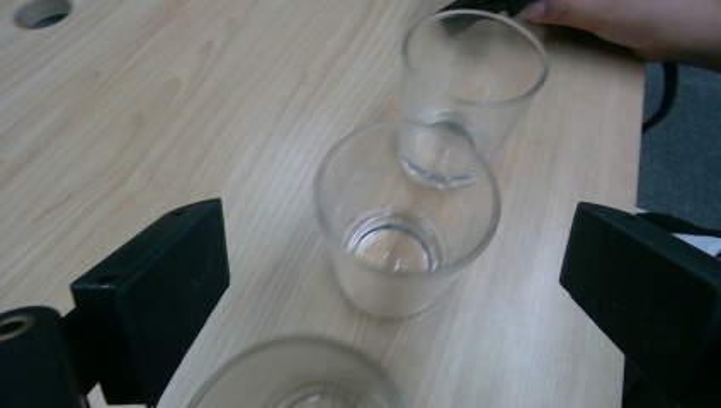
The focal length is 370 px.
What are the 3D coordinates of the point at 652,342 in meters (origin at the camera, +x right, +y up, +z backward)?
(0.054, -0.026, -0.068)

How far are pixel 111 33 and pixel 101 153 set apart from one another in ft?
0.46

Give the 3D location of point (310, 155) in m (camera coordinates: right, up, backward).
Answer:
(-0.034, 0.033, -0.258)

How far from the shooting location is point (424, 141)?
0.580 ft

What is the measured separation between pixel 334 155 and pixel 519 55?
12.7 cm

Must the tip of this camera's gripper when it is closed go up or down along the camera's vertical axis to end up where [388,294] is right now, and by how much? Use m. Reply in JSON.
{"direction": "down", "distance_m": 0.034}

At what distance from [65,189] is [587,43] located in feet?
1.39

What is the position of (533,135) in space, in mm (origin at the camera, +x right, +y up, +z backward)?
(127, 50, -268)

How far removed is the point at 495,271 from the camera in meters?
0.22

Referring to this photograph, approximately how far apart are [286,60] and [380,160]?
0.560 feet

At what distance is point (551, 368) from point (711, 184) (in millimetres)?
1023

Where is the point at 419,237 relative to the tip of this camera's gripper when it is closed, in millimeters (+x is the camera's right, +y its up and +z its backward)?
(26, -14, -114)

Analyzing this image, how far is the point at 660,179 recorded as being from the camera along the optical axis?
0.89 metres

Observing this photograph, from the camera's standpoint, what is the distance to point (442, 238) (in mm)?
217

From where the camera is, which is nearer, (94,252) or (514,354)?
(514,354)

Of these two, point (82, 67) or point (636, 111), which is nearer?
point (636, 111)

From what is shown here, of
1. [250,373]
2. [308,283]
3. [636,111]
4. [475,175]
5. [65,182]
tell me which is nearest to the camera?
[475,175]

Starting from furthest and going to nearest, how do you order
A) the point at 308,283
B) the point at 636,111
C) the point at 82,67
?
the point at 82,67, the point at 636,111, the point at 308,283

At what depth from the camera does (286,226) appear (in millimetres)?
231

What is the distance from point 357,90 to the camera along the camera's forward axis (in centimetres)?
28.9

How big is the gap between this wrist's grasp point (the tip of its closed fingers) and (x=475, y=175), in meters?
0.07

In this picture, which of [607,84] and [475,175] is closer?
[475,175]

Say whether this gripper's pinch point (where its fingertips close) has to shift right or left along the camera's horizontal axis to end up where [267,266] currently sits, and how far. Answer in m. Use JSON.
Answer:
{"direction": "left", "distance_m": 0.065}

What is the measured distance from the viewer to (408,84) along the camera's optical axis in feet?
0.63

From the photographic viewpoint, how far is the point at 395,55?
31.1 centimetres

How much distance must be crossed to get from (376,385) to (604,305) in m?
0.14

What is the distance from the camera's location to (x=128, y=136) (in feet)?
0.87
